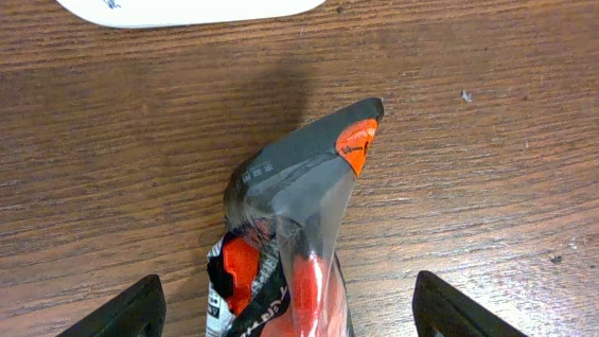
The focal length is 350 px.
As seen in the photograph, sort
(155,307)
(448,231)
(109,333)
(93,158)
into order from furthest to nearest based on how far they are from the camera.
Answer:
(448,231), (93,158), (155,307), (109,333)

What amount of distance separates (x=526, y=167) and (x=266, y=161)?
0.121 meters

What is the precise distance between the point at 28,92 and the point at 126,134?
36 millimetres

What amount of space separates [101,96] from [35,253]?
6.1cm

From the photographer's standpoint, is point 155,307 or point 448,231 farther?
point 448,231

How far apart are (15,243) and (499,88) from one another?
198 millimetres

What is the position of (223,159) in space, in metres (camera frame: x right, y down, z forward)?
(-0.029, -0.003, 0.129)

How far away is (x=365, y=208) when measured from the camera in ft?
0.457

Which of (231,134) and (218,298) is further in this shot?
(231,134)

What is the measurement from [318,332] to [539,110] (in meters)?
0.136

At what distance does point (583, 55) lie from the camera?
0.156 m

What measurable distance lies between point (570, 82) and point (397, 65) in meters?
0.082

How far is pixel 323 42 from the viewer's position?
136mm

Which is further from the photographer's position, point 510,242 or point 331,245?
point 510,242

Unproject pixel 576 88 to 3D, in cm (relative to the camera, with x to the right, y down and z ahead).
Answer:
(12.3, -3.6, 15.5)

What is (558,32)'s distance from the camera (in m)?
0.154

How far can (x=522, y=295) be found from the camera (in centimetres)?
15.1

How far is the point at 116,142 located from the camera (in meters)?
0.123

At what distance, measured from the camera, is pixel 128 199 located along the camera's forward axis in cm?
12.4

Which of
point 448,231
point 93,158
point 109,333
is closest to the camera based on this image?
point 109,333

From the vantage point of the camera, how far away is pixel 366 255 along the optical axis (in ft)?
0.457

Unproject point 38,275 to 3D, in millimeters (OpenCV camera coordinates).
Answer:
(-93, 38, 119)

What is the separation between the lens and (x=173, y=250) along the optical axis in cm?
12.7
